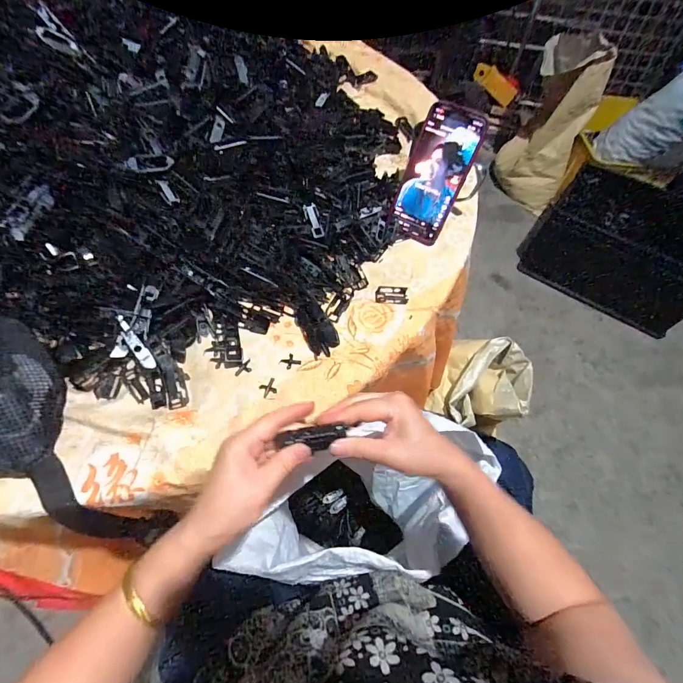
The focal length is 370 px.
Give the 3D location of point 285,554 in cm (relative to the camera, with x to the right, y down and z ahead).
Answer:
(-8.3, 31.8, 54.4)

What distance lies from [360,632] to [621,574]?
107.1cm

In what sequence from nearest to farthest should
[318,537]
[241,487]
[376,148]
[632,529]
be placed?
[241,487] < [376,148] < [318,537] < [632,529]

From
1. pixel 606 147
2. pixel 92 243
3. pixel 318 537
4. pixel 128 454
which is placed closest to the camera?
pixel 128 454

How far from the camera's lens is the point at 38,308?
395mm

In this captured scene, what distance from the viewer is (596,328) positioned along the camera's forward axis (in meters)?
1.233

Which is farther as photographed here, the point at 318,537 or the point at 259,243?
the point at 318,537

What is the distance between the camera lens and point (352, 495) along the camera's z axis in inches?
33.76

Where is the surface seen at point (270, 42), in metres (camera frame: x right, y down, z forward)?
(-0.115, -0.485, 0.592)

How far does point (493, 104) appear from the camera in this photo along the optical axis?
162.3 centimetres

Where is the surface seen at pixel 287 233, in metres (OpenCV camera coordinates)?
(-0.064, -0.128, 0.431)

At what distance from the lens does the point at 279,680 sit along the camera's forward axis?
27.6 centimetres

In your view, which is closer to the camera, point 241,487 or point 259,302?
point 241,487

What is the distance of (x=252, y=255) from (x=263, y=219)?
45mm

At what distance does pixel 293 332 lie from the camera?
424mm

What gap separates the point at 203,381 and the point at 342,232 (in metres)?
0.241

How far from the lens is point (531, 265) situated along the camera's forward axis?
1.518 meters

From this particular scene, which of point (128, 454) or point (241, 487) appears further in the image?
point (128, 454)

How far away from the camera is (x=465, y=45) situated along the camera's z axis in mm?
1541

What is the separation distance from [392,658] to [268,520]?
0.297 m

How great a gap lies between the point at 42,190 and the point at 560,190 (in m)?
1.475

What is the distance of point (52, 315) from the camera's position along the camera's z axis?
0.392m

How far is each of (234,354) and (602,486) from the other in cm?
116.2
